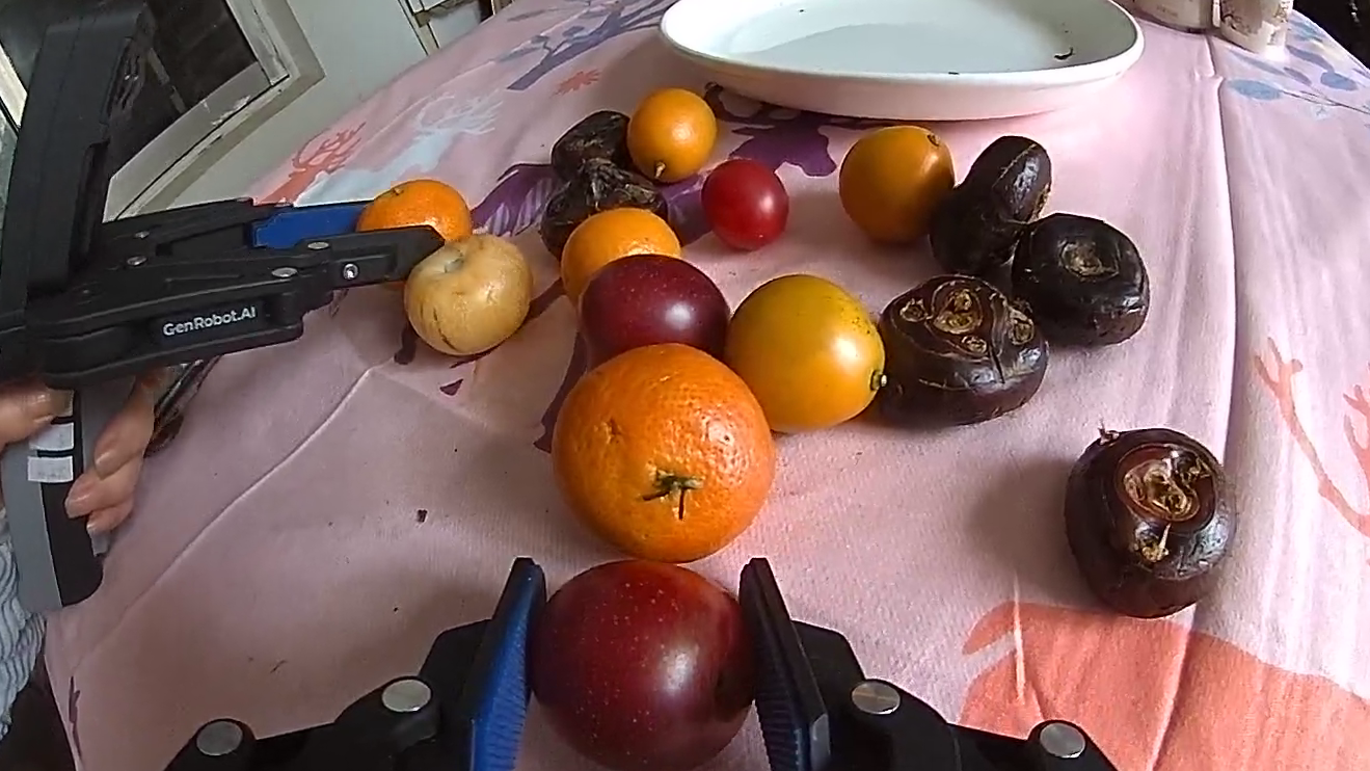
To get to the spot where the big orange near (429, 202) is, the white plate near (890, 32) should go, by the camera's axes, 8.7in left, 5.4in down and 2.9in back.
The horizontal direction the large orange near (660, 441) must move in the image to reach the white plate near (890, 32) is right.
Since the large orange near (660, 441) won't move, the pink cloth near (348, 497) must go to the right in the image to meet it.
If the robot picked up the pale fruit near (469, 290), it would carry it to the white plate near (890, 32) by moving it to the right in the frame.
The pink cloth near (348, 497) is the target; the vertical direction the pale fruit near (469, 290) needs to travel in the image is down.
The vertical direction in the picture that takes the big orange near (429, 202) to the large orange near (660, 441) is down.
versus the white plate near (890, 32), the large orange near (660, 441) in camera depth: closer
